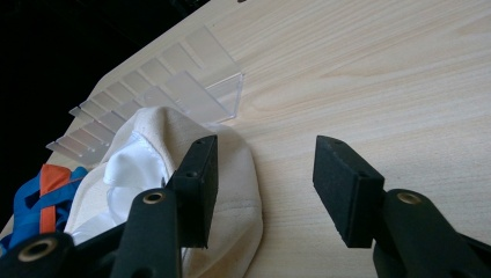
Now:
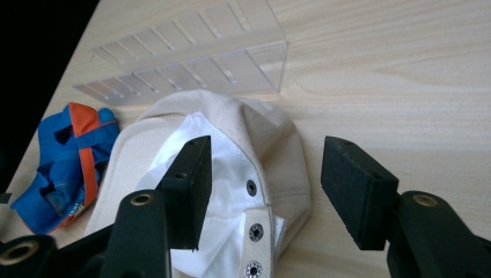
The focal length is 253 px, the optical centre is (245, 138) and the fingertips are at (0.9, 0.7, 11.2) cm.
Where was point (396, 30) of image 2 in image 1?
[335, 40]
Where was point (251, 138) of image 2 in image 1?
[170, 141]
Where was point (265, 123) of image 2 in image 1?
[194, 126]
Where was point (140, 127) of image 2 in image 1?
[100, 173]
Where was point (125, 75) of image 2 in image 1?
[89, 123]
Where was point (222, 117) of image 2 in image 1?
[145, 124]
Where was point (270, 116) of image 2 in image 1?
[210, 128]
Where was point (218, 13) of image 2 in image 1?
[173, 54]
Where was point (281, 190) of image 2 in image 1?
[222, 202]
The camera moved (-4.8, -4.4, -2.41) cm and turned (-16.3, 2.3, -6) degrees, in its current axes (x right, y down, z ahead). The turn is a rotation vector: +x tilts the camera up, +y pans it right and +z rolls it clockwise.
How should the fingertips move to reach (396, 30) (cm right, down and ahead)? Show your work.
Match in image 1: (335, 40)
Lens distortion: small
Without the rotation = (335, 40) rotated by (16.3, -2.3, 6) degrees = (353, -41)
Parallax in y = -41 - 30 = -71 px
Pixels from centre = -41 - 138 = -179 px
Depth = (focal length * move down - pixels from centre * move ahead) / parallax = (253 * (-4.4) - (-179) * (-2.41)) / (-71) = (-1113.2 - 431.39) / (-71) = -1544.59 / (-71) = 21.8 cm
Right of the camera ≈ 13.3 cm
Down from the camera ≈ -9.4 cm
From the fingertips = (right, down, depth) - fingertips = (13.3, -9.4, 21.8) - (0.9, 0.7, 11.2) = (12.4, -10.1, 10.6) cm
Between the fingers? no
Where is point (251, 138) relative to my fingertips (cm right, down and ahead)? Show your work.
Match in image 1: (170, 141)
Lens distortion: small
Without the rotation = (170, 141) rotated by (16.3, -2.3, 6) degrees = (159, 58)
Parallax in x = 159 - 251 = -92 px
Pixels from centre = 159 - 245 = -86 px
Depth = (focal length * move right - pixels from centre * move ahead) / parallax = (253 * (-4.8) - (-86) * (-2.41)) / (-92) = (-1214.4 - 207.26) / (-92) = -1421.66 / (-92) = 15.5 cm
Right of the camera = (x - centre x) * depth / focal length = (251 - 245) * 15.5 / 253 = 0.4 cm
Down from the camera = (y - centre y) * depth / focal length = (138 - 138) * 15.5 / 253 = 0.0 cm
From the fingertips = (right, down, depth) - fingertips = (0.4, 0.0, 15.5) - (0.9, 0.7, 11.2) = (-0.5, -0.7, 4.3) cm
Between the fingers? no
